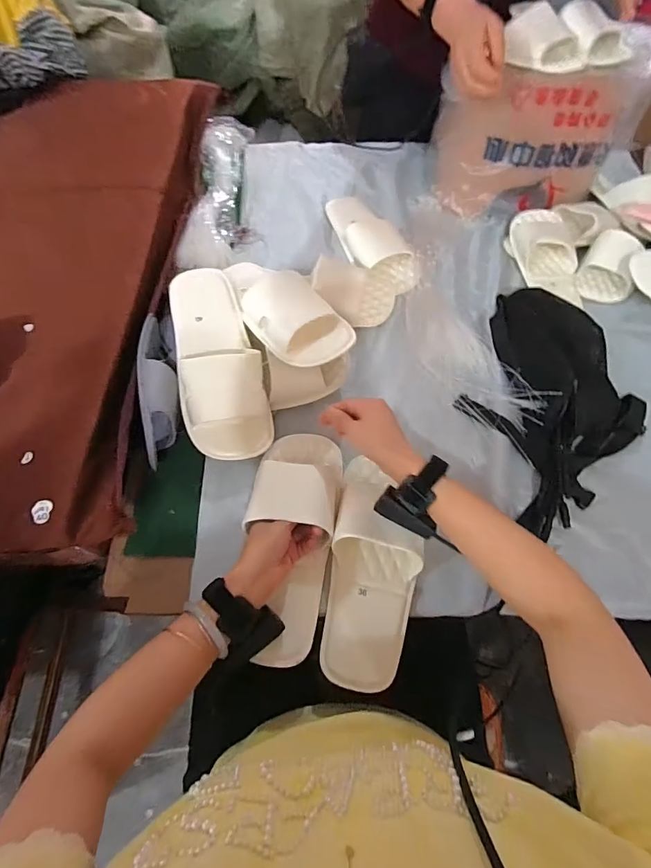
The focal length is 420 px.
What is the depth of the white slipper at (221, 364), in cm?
56.2
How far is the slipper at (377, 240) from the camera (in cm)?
75.7
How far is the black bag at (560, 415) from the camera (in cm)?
57.9
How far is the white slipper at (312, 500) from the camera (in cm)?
51.3
